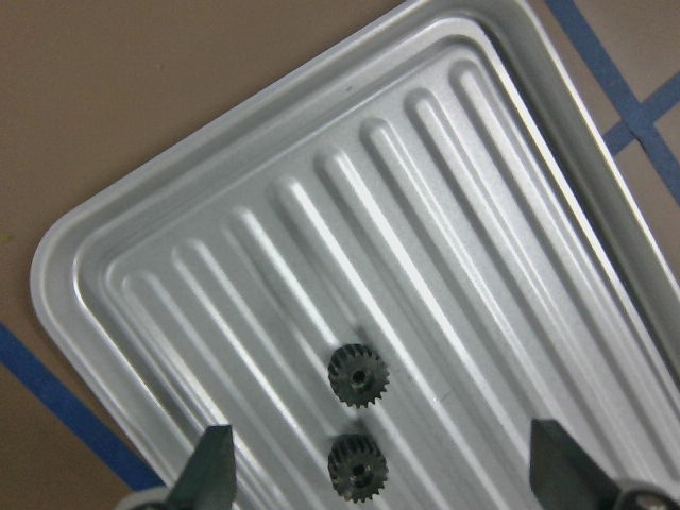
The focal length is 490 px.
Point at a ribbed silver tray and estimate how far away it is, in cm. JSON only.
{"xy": [384, 202], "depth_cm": 18.4}
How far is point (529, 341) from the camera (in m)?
0.198
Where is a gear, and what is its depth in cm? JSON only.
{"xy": [357, 372], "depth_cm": 18.1}
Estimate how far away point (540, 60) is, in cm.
18.3
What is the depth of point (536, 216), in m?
0.193
